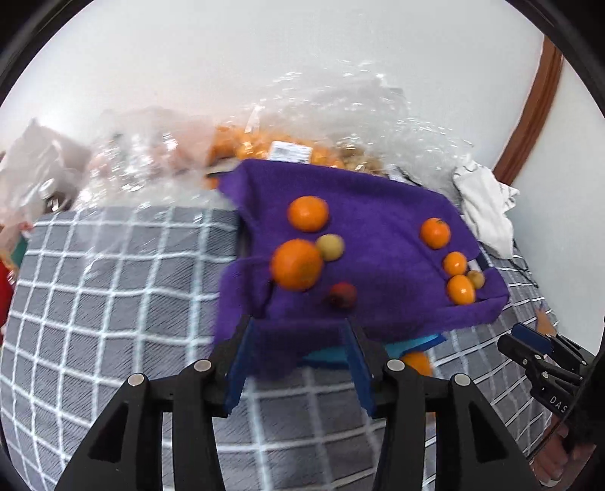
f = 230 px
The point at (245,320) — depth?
Estimated at 10.6 centimetres.

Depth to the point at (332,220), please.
Maybe 26.4 centimetres.

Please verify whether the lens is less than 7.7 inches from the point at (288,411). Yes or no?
yes

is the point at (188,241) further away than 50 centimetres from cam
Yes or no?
no

